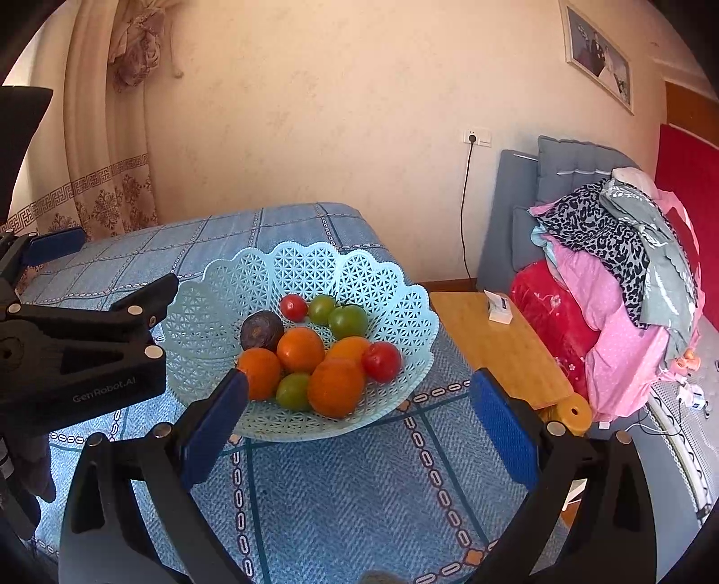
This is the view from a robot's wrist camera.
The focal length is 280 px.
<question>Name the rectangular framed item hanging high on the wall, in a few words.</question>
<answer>A framed picture</answer>
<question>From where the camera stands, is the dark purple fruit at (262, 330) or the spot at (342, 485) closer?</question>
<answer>The nearer one is the spot at (342, 485).</answer>
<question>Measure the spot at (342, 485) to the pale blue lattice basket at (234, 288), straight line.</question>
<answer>Roughly 20.4 cm.</answer>
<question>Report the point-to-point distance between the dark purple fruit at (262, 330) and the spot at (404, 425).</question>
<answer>Best guess: 13.2 cm.</answer>
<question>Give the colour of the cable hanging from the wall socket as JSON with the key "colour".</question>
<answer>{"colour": "black"}</answer>
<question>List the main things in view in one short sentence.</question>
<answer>A basket of fruit on a covered surface, black gripper parts, a curtain, a small wooden table, a framed picture and a pile of clothes are in view.</answer>
